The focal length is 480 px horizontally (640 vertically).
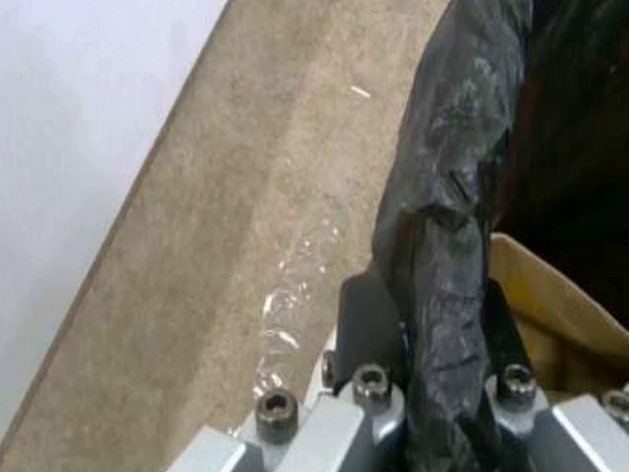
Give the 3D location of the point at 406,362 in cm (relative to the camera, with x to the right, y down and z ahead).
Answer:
(1.9, 2.0, 9.8)

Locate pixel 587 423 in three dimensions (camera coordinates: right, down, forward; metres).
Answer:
(0.046, 0.024, 0.074)

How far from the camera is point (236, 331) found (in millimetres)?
510

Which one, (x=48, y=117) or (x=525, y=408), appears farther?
(x=48, y=117)

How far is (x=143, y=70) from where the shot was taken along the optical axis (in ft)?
1.793

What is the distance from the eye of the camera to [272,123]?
0.621m

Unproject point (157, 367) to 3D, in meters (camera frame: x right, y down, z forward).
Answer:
(-0.157, 0.101, 0.498)

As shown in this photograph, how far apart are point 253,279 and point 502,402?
0.456 meters

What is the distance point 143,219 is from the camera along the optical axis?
0.568 meters

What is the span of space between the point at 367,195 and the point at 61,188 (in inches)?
12.41

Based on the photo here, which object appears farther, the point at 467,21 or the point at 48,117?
the point at 48,117

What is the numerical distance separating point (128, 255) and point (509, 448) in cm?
52.3

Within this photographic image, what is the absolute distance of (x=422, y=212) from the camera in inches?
3.93

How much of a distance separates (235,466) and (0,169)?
40.8 cm

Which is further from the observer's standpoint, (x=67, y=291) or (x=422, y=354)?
(x=67, y=291)

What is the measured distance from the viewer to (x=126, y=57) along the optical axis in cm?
51.6

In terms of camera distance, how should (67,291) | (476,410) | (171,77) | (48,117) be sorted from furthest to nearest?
(171,77), (67,291), (48,117), (476,410)

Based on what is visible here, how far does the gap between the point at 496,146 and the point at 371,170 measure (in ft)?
1.613

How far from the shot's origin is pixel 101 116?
50.0 cm

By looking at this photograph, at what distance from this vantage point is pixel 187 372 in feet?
1.622

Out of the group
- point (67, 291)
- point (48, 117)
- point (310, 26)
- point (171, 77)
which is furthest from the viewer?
point (310, 26)

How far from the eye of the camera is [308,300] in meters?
0.522

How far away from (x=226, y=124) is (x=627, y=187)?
49.6 cm
